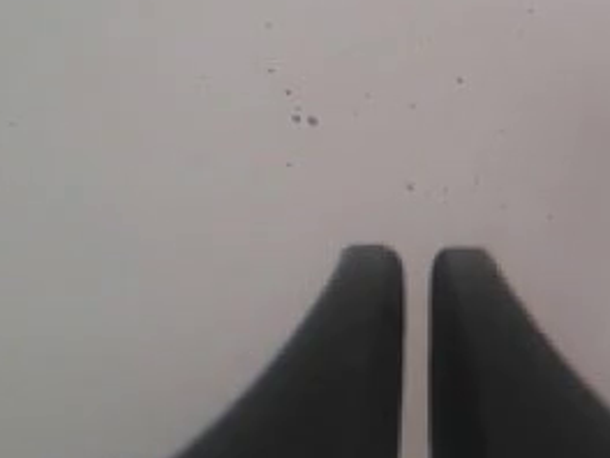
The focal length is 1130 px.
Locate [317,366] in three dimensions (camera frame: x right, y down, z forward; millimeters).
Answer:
(1, 10, 89)

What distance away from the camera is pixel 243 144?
2.170 ft

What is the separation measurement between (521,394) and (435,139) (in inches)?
23.20

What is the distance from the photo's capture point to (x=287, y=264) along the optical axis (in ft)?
2.22

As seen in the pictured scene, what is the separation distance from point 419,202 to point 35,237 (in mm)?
218

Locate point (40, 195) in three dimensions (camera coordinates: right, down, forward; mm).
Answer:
(-147, -20, 664)

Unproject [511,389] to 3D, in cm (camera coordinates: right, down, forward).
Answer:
(1.5, 1.1, 8.3)

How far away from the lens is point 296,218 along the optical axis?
0.67 meters

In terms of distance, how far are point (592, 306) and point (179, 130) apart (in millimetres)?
271

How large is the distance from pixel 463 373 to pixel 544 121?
59.6 cm

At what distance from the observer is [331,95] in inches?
25.82

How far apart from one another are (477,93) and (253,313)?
18.3cm

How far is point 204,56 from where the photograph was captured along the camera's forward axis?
0.65 m

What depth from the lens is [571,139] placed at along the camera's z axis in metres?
0.67

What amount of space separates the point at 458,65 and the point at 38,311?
0.909 feet

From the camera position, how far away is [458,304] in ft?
0.33

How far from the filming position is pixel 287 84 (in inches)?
25.70

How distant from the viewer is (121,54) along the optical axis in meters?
0.65
